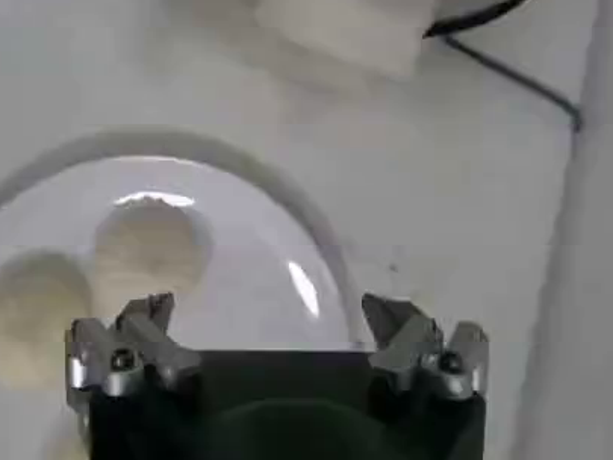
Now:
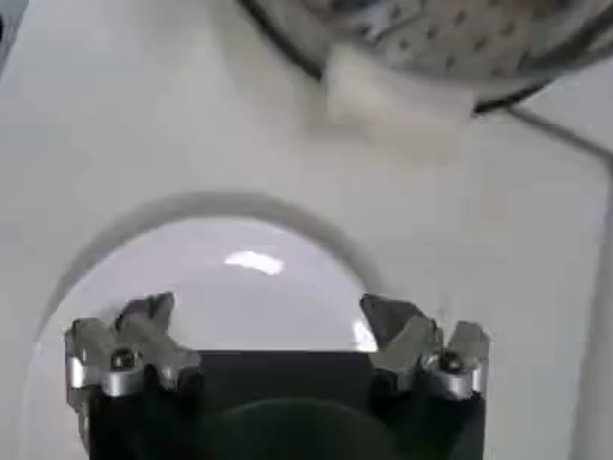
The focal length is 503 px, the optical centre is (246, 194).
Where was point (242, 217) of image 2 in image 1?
[175, 157]
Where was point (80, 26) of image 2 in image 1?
out of view
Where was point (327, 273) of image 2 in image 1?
[268, 221]
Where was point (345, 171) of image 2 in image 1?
[292, 111]
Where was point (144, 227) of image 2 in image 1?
[62, 167]
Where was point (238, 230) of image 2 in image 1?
[169, 172]
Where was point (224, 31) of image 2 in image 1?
out of view
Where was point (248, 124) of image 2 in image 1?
[185, 55]
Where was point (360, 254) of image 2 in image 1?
[306, 203]
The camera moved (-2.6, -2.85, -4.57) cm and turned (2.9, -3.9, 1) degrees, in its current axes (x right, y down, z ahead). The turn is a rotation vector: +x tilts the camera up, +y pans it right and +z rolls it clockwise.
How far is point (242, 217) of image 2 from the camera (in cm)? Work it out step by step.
Same point in image 1: (175, 157)
Lens distortion: small
Corrected for the turn = (175, 157) rotated by (-2.9, 3.9, -1) degrees = (209, 184)
Shift in x = 209 - 242 = -33 px
Pixels from centre = 209 - 246 = -37 px
Depth = (focal length × move right - pixels from centre × move ahead) / shift = (503 × (-2.6) - (-37) × (-4.57)) / (-33) = (-1307.8 - 169.09) / (-33) = -1476.89 / (-33) = 44.8 cm
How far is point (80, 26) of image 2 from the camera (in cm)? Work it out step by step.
Same point in image 1: out of view, so can't triangulate
Depth by eye ≈ 46.5 cm
